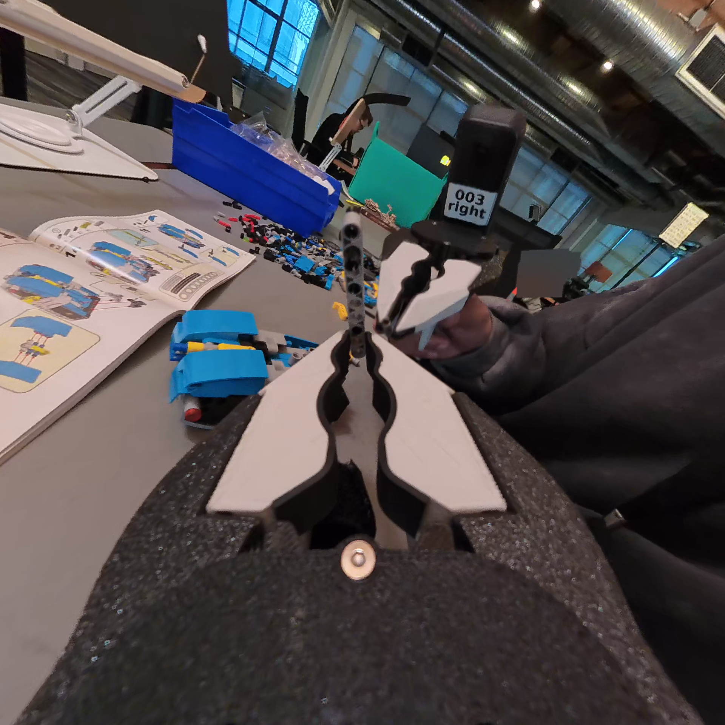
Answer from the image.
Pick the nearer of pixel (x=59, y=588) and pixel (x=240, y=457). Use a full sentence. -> Between pixel (x=59, y=588) and pixel (x=240, y=457), the one closer to the camera is pixel (x=240, y=457).
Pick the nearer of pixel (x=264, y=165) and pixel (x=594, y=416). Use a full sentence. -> Between pixel (x=264, y=165) and pixel (x=594, y=416), the one closer to the camera is pixel (x=594, y=416).
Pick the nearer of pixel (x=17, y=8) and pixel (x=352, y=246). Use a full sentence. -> Between pixel (x=17, y=8) and pixel (x=352, y=246), the one closer to the camera is pixel (x=352, y=246).
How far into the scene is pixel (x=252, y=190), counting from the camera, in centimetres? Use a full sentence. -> Measured from the camera, pixel (x=252, y=190) is 55.8 cm away.
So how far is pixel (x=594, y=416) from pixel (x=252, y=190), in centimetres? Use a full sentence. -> Measured in 3D, the distance from pixel (x=594, y=416) to pixel (x=252, y=190) is 61.6 cm.
